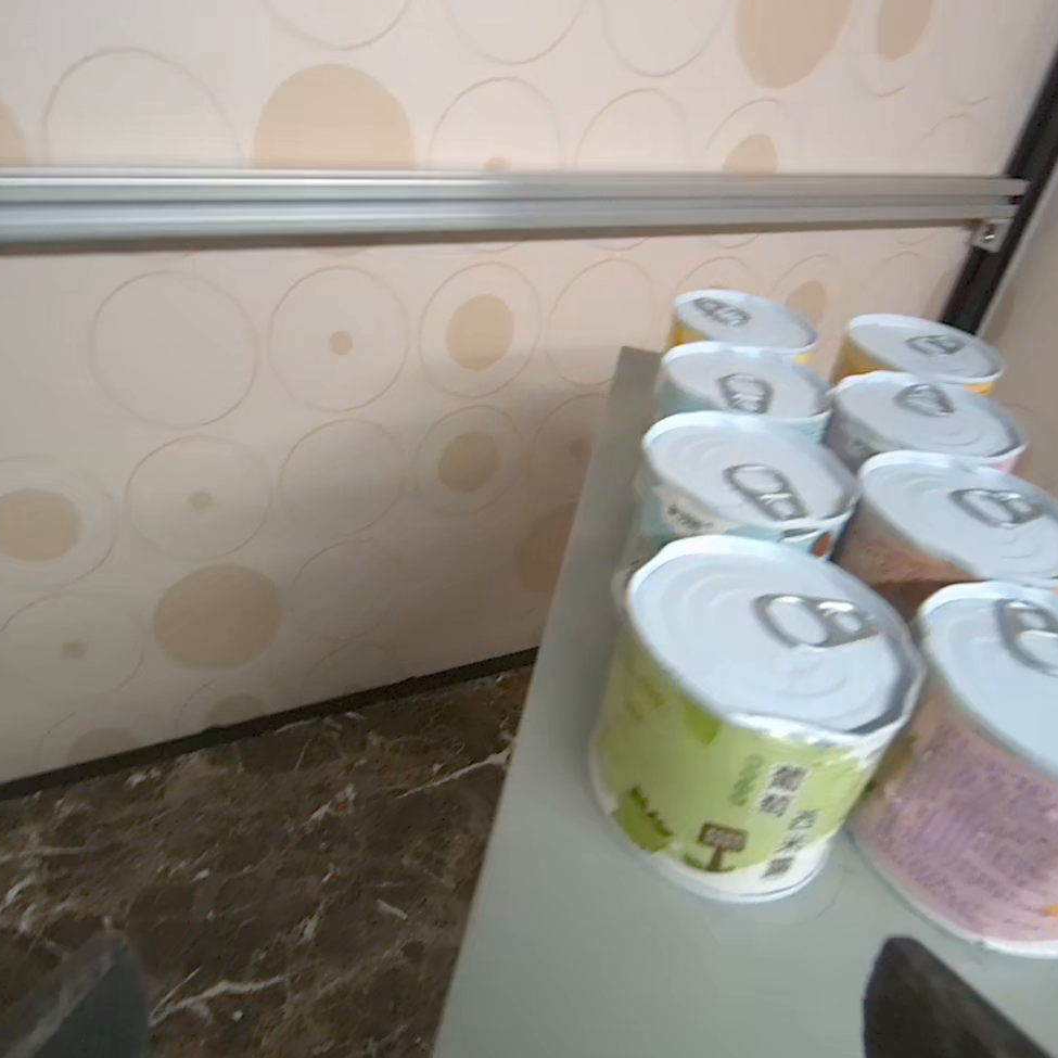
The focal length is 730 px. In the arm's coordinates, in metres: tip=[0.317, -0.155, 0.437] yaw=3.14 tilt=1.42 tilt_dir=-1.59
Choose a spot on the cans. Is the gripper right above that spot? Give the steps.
Cans: pixel (754, 647)
Spot straight below the gripper: below the picture
Gap right in the picture ≈ 0.069 m
Gap up in the picture ≈ 0.091 m
Picture right, in the arm's axes = (cos(yaw), sin(yaw)) = (cos(3.14), sin(3.14)) = (-1.000, 0.002)
Picture up, in the arm's axes = (-sin(yaw), cos(yaw)) = (-0.002, -1.000)
Move = gap right * picture right + gap up * picture up = 0.069 * (-1.000, 0.002) + 0.091 * (-0.002, -1.000) = (-0.069, -0.091) m
Goal = tip + move = (0.317, -0.155) + (-0.069, -0.091) = (0.248, -0.246) m
Distance to move = sqrt((-0.069)^2 + (-0.091)^2) = 0.114 m
Lined up (within 0.02 m)? 0.114 >= 0.02, so no
